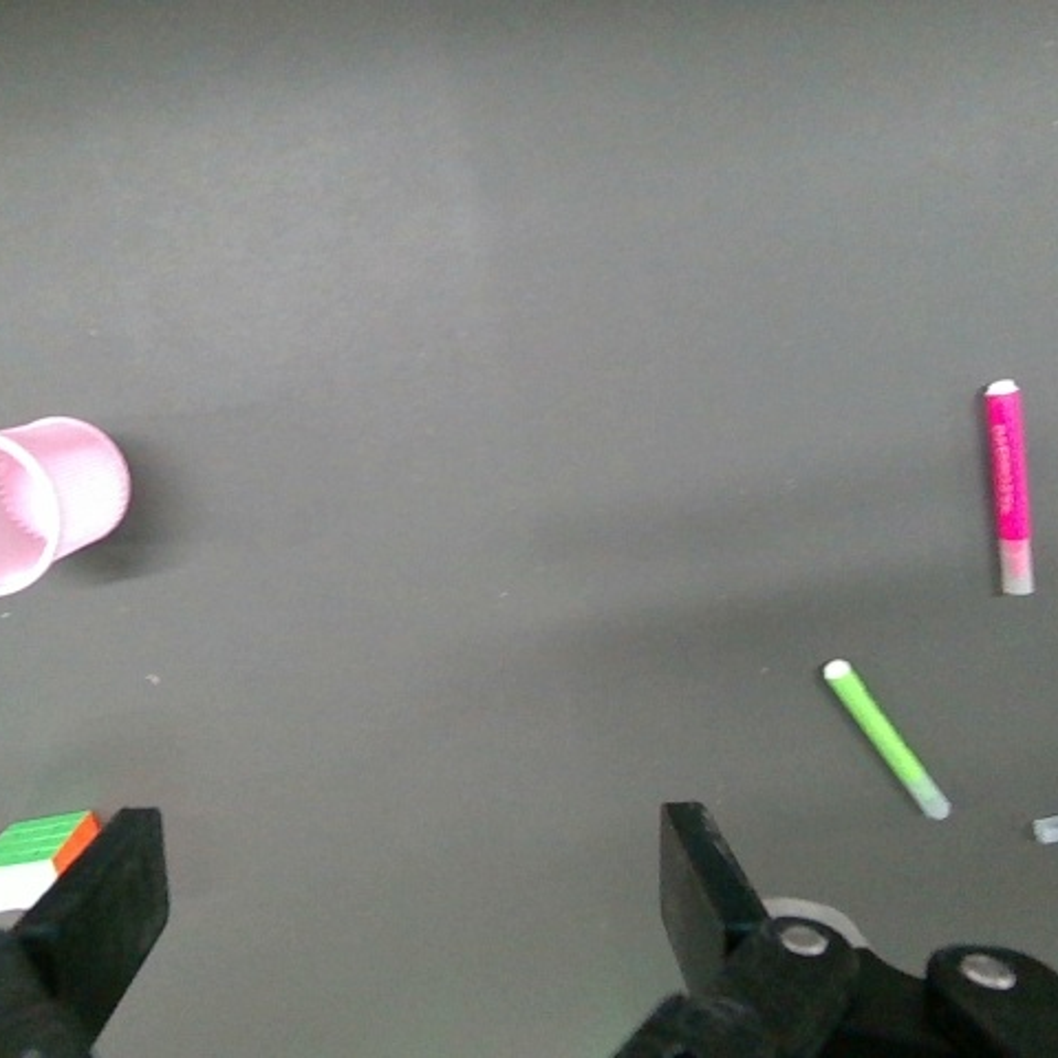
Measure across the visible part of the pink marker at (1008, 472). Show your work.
Real span ≈ 13.2 cm
Endpoints: (1001, 380), (1018, 593)
Span in pixels = √((1018 − 1001)² + (593 − 380)²) = 214 px
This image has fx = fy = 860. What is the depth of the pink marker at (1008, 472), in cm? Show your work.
Depth = focal length × real span ÷ span in pixels = 860 × 13.2 ÷ 214 = 53.0 cm
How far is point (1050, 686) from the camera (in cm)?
53.9
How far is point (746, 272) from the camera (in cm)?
49.0
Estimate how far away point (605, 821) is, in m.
0.571
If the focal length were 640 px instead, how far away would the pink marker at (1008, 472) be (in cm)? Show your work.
Depth = focal length × real span ÷ span in pixels = 640 × 13.2 ÷ 214 = 39.5 cm
